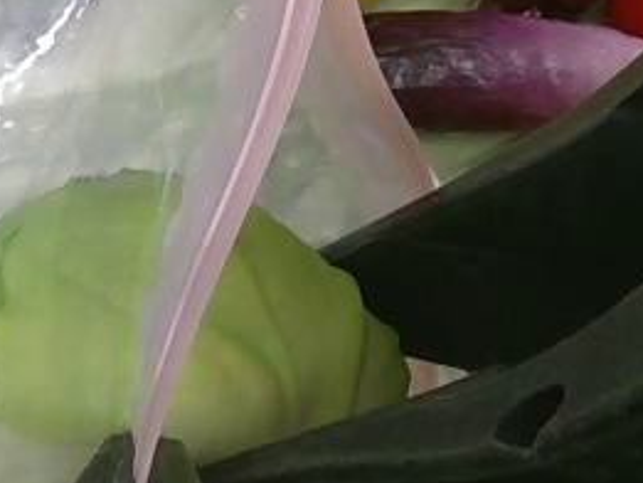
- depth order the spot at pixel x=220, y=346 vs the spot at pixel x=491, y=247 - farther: the spot at pixel x=491, y=247
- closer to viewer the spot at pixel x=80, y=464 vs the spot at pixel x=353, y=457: the spot at pixel x=353, y=457
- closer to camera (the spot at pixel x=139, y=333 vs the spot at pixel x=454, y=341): the spot at pixel x=139, y=333
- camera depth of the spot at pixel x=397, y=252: 196 millimeters
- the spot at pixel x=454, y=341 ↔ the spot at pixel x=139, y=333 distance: 75 millimeters
